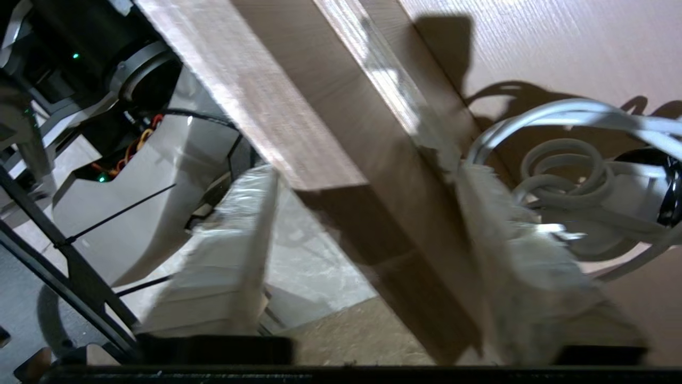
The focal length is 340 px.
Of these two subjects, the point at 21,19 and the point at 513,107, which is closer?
the point at 513,107

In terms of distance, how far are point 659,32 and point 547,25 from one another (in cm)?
6.7

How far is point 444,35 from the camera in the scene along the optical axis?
0.25 meters

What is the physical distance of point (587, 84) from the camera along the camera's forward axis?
24.4 cm

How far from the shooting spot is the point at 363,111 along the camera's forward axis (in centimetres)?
14.4

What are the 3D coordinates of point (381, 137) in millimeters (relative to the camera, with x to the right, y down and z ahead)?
(17, -23, 144)

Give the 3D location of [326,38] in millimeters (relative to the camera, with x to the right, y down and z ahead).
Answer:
(-6, -68, 150)

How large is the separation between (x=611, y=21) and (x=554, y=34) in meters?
0.03

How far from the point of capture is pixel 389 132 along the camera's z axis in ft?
0.50

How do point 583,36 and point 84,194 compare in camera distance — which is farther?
point 84,194

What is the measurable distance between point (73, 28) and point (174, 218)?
0.27 meters

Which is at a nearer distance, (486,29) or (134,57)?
(486,29)

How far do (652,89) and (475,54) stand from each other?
12.4cm

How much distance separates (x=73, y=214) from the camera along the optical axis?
1.698 ft

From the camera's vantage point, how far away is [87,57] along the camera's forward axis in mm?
443

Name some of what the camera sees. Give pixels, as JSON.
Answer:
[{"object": "drawer", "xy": [341, 139]}]

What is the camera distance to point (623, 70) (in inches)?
9.22

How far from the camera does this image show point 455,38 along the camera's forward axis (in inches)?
9.96
